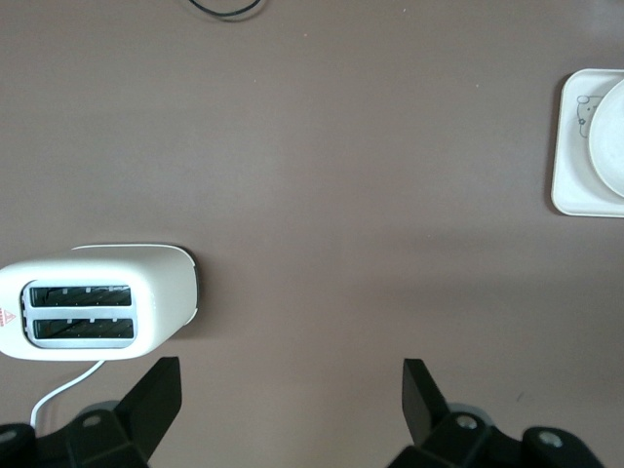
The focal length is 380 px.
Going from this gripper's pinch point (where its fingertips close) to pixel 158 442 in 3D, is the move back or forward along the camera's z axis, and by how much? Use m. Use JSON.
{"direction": "back", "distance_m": 0.034}

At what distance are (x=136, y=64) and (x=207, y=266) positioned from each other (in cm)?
33.8

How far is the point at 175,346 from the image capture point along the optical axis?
0.63 metres

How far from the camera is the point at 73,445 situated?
0.10m

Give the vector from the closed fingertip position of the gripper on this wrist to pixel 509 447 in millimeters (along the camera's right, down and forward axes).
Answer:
(63, -6, -63)

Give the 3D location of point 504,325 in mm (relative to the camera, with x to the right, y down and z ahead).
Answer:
(311, 143, 617)

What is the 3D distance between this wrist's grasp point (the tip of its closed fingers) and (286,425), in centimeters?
54.4

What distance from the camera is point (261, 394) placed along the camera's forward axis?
0.64m

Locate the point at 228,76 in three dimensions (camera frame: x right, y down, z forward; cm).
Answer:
(-13.5, -25.3, 59.0)

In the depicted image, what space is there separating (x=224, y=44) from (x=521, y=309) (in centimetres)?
63.6

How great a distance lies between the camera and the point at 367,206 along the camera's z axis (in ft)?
1.98

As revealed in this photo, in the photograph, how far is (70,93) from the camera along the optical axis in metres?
0.60

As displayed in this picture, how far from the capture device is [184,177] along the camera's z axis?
0.61 metres

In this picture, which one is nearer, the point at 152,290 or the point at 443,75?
the point at 152,290

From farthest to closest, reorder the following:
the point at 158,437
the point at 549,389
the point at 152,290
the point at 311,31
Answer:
the point at 549,389, the point at 311,31, the point at 152,290, the point at 158,437

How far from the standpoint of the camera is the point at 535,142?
590 mm

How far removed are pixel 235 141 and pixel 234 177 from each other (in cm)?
5.7

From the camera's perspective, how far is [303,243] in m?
0.61

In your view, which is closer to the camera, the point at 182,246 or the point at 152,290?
the point at 152,290

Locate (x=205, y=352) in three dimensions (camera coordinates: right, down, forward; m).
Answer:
(-0.185, 0.192, 0.633)

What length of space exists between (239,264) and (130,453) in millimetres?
540

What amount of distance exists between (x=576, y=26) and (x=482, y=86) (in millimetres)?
164

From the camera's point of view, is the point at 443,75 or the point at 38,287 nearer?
the point at 38,287

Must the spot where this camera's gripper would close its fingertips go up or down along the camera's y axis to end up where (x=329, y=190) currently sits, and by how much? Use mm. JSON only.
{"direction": "up", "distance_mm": 138}

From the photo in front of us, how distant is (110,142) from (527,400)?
80.8 centimetres

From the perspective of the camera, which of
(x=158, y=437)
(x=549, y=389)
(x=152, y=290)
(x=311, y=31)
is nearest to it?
(x=158, y=437)

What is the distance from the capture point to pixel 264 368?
63.3 centimetres
